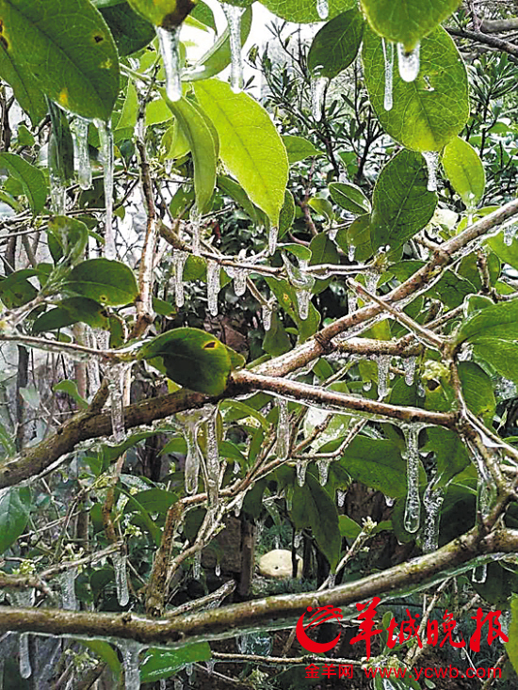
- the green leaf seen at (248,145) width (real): 3.8 cm
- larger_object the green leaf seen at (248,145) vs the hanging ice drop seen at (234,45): The green leaf
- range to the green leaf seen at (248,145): 59.7 cm
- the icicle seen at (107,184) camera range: 58.2 cm
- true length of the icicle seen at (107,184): 7.8 cm
